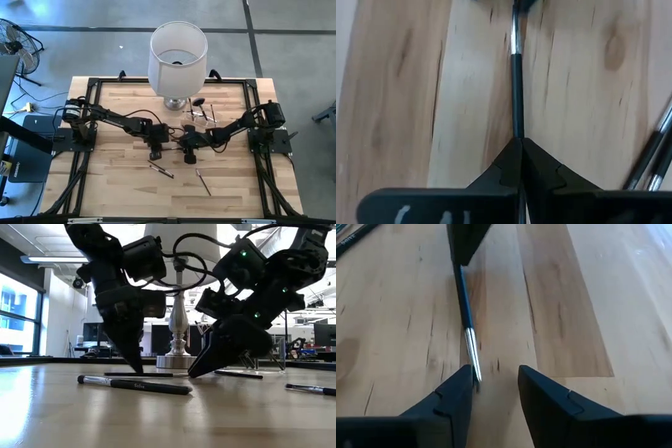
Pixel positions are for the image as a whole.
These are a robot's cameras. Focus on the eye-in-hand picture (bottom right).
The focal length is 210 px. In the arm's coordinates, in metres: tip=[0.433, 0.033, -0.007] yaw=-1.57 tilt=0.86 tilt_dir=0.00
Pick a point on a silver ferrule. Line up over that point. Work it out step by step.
Silver ferrule: at (471, 352)
Where the gripper would land: (497, 374)
Gap right in the image ≈ -0.015 m
Gap up in the image ≈ 0.013 m
Image right, in the arm's axes = (cos(yaw), sin(yaw)) = (cos(-1.57), sin(-1.57)) = (0.001, -1.000)
Image up, in the arm's axes = (-sin(yaw), cos(yaw)) = (1.000, 0.001)
Move = gap right · image right + gap up · image up = -0.015 · (0.001, -1.000) + 0.013 · (1.000, 0.001) = (0.013, 0.015) m
Goal = tip + move = (0.433, 0.033) + (0.013, 0.015) = (0.446, 0.048) m
Distance to move = √(0.013² + 0.015²) = 0.01985 m
Already lined up (within 0.02 m)? 0.01985 < 0.02, so yes
